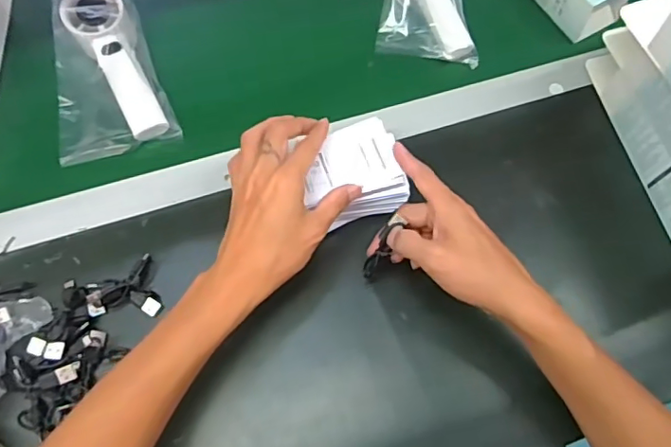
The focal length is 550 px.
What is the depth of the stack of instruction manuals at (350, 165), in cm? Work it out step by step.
Endpoints: (304, 203), (404, 171)
Actual span ≈ 9.3 cm
Apparent span = √((404 − 304)² + (203 − 171)²) = 105 px
Distance from the camera = focal length × actual span ÷ apparent span = 550 × 9.3 ÷ 105 = 48.7 cm
